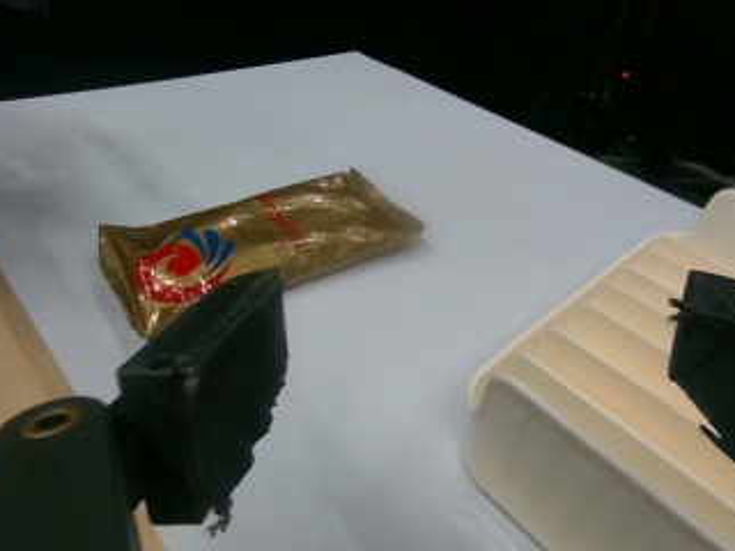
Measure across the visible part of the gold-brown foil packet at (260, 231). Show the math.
Actual size ≈ 19.2 cm
Endpoints: (110, 286), (378, 190)
Size in pixels = sqrt((378 - 110)^2 + (286 - 190)^2) = 285 px
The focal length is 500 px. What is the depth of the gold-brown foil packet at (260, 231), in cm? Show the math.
Depth = focal length * actual size / size in pixels = 500 * 19.2 / 285 = 33.7 cm
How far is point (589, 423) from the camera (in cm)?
20.3
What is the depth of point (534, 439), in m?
0.178
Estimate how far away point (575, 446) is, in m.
0.162
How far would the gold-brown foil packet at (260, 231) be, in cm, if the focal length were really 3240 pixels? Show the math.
Depth = focal length * actual size / size in pixels = 3240 * 19.2 / 285 = 218.3 cm
